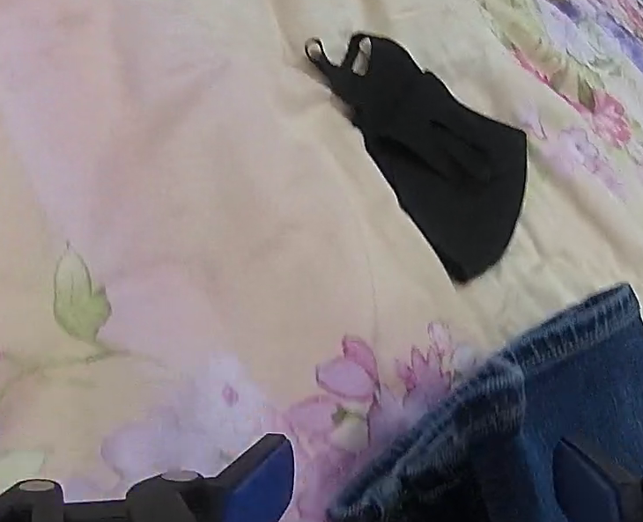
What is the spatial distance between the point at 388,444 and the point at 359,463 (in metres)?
0.01

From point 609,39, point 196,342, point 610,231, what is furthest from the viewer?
point 609,39

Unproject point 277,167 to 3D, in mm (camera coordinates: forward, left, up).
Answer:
(245, 17, 35)

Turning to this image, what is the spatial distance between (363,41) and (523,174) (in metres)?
0.11

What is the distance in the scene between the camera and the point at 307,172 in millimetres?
254

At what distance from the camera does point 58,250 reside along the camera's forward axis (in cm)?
17.8

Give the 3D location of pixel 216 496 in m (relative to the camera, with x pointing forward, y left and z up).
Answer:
(0.104, 0.018, -0.039)

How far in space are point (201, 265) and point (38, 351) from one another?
6.2 cm

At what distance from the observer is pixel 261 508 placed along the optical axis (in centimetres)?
11.9

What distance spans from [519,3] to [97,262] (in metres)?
0.41

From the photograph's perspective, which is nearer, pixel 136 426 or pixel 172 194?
pixel 136 426

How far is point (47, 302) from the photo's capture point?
16.8cm

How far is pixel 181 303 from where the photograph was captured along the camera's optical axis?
7.62 inches

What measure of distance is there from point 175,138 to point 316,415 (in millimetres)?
107

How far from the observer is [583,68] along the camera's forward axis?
501mm

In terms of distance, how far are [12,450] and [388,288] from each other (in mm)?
147

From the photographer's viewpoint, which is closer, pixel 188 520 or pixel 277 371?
pixel 188 520

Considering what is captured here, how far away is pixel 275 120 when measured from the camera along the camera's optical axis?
0.853 feet

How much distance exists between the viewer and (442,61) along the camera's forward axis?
0.35 m

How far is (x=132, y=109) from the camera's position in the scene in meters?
0.22

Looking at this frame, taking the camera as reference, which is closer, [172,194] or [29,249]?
[29,249]

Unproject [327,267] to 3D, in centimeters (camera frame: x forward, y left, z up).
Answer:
(23.2, -0.2, -0.2)

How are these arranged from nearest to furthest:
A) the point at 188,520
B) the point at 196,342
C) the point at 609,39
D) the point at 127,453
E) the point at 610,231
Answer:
1. the point at 188,520
2. the point at 127,453
3. the point at 196,342
4. the point at 610,231
5. the point at 609,39
